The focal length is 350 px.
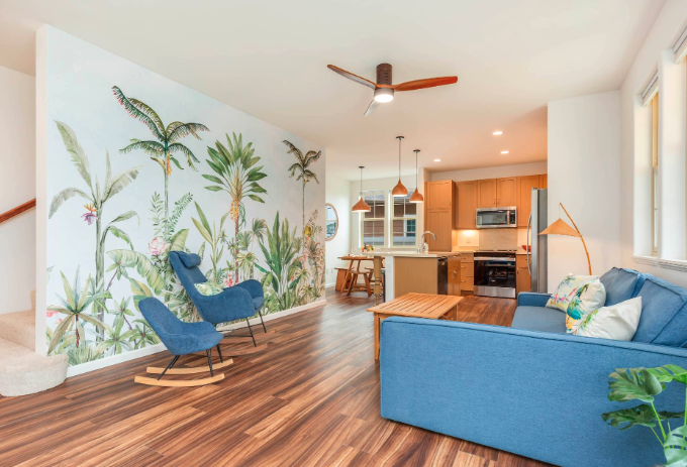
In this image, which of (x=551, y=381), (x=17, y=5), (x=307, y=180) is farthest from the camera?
(x=307, y=180)

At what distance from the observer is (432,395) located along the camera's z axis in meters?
1.95

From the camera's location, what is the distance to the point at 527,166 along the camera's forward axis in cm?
750

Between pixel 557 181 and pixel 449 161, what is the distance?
331 centimetres

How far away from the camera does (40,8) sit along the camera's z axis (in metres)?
2.61

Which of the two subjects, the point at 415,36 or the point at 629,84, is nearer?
the point at 415,36

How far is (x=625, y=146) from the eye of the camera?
370 centimetres

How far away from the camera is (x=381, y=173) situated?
29.1ft

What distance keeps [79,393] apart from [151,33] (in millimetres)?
2863

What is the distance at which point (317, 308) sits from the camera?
589 centimetres

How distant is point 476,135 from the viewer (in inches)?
220

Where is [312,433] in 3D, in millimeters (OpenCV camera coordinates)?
(-179, 1163, 2055)

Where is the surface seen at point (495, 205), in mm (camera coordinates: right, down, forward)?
(3257, -606, 7570)

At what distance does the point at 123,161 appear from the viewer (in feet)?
10.9

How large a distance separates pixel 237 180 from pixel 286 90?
131 cm

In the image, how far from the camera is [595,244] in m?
4.05

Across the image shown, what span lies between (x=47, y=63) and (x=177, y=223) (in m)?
1.69

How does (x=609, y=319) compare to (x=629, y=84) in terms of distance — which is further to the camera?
(x=629, y=84)

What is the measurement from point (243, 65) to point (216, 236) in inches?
76.6

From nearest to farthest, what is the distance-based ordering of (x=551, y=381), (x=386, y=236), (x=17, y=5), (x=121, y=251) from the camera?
(x=551, y=381)
(x=17, y=5)
(x=121, y=251)
(x=386, y=236)

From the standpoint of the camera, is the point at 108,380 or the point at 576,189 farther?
the point at 576,189

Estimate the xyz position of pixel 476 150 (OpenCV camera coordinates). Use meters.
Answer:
(2.45, -1.52, 6.50)

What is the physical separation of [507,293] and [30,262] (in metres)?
7.41
